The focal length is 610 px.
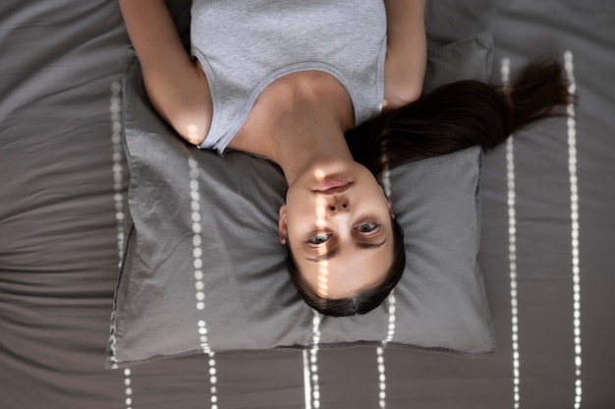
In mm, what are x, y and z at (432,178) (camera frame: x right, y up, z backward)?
(267, 55, -1306)

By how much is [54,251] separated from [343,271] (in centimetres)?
66

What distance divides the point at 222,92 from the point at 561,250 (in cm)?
84

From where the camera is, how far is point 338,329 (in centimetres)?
129

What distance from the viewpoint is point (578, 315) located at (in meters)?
1.40

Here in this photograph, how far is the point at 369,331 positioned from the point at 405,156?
1.25 feet

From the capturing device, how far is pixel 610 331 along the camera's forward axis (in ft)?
4.62

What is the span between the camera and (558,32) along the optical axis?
1.46 m

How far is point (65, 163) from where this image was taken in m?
1.36

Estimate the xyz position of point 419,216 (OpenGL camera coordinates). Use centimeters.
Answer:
(24, -3, -129)

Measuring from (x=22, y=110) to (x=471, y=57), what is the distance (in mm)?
1017

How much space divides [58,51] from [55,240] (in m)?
0.43

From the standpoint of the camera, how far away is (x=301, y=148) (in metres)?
1.20

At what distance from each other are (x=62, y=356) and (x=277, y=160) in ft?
2.09

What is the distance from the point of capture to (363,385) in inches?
53.7

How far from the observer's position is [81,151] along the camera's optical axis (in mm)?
1369

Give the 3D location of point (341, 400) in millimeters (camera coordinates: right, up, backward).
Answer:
(75, -435, -1361)

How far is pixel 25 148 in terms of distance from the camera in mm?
1365
